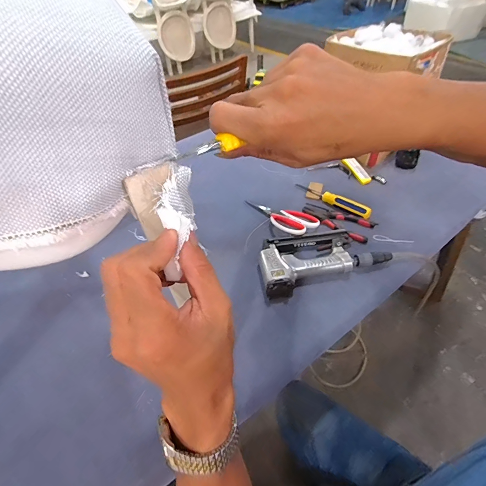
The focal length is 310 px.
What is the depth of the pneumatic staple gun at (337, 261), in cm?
62.0
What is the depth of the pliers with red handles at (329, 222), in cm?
70.0
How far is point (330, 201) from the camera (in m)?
0.729
